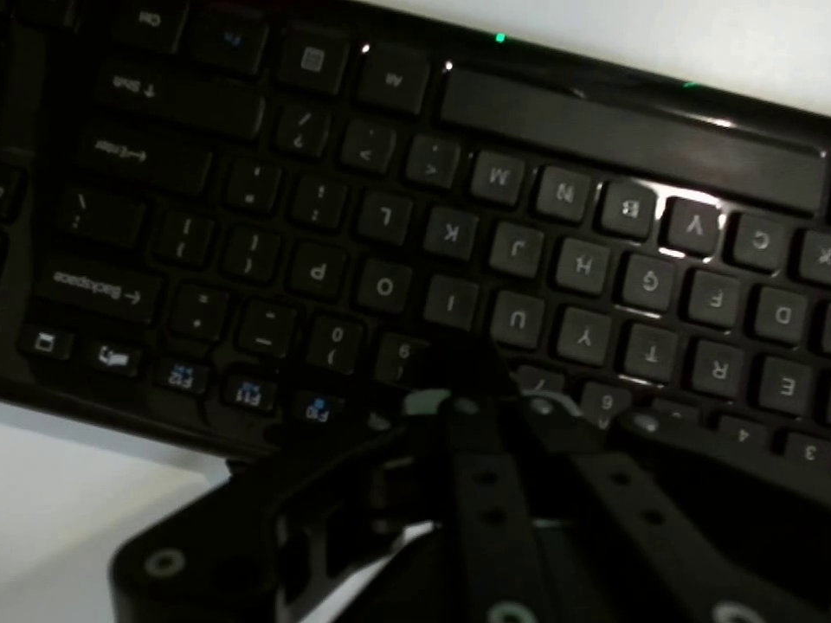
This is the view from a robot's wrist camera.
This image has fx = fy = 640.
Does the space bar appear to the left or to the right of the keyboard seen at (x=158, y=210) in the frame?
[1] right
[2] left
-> 1
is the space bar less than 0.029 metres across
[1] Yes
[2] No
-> 1
